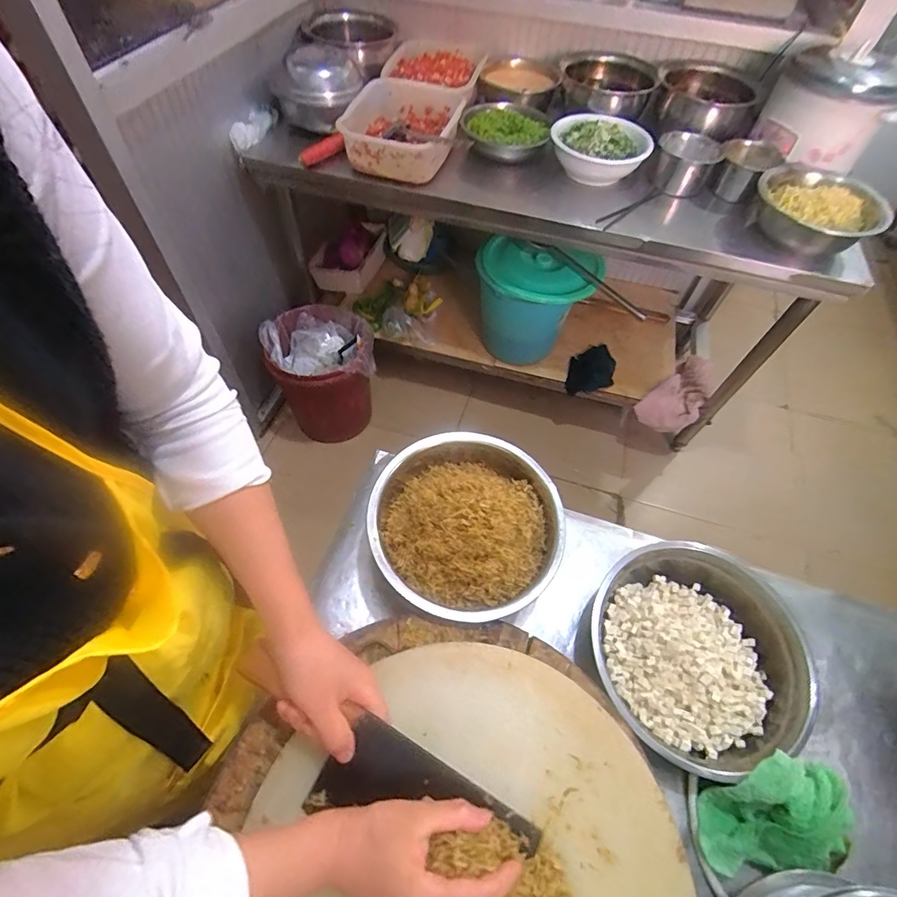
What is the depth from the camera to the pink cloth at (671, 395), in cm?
160.0
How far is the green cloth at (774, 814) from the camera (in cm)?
46.9
